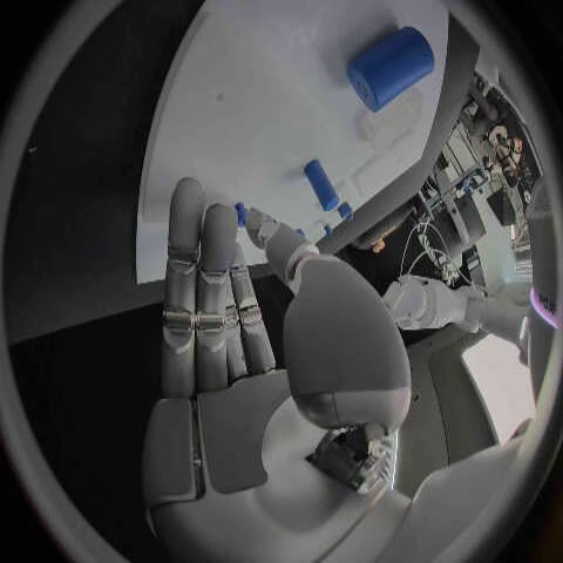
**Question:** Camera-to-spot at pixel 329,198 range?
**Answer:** That's 119 mm.

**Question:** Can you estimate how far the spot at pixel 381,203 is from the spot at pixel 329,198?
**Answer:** About 404 mm.

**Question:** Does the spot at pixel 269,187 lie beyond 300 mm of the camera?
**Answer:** no

